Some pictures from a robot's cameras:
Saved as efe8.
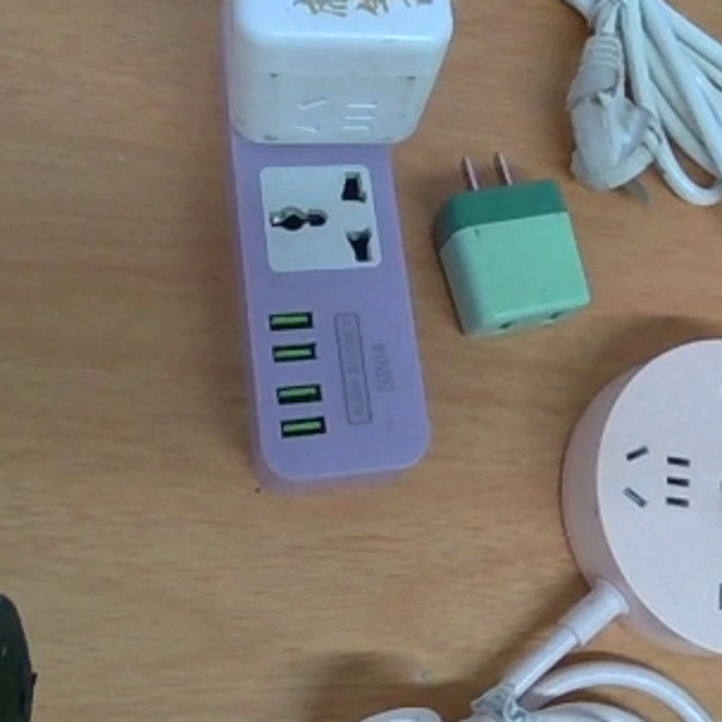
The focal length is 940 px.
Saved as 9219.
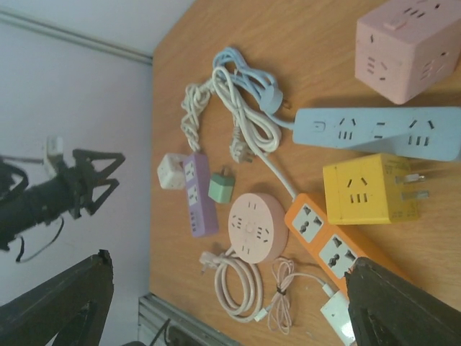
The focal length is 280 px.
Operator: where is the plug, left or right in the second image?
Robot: right
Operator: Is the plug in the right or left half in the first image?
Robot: right
